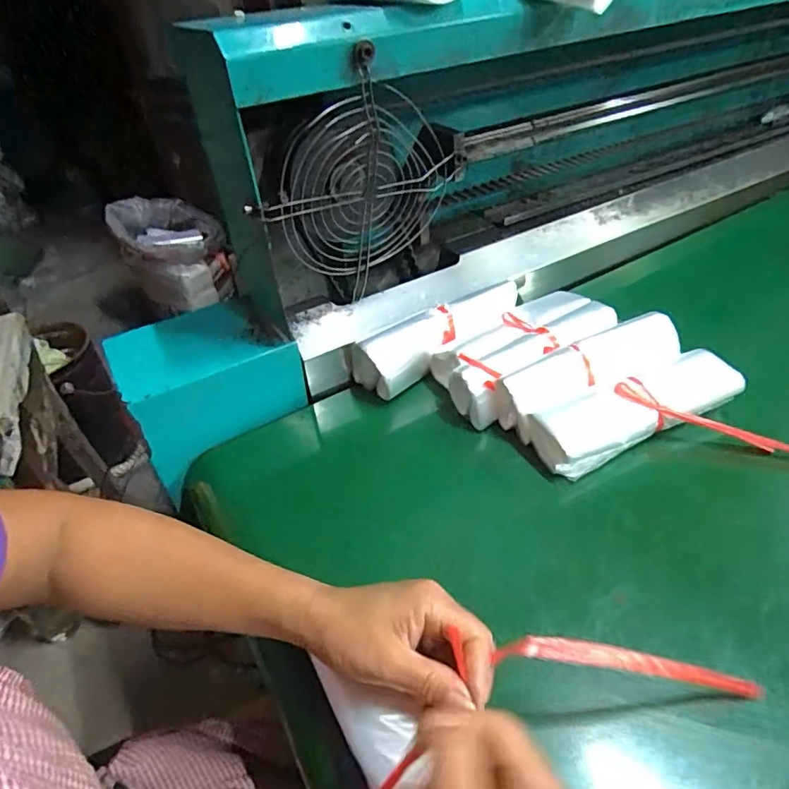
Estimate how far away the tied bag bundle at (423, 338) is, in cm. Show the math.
Opposite edges: (352, 377), (517, 299)
Physical span ≈ 20.6 cm
Span in the image = √((517 - 352)² + (377 - 299)²) = 183 px
Focal length ≈ 520 px
Depth = focal length × physical span / span in the image = 520 × 20.6 / 183 = 58.5 cm
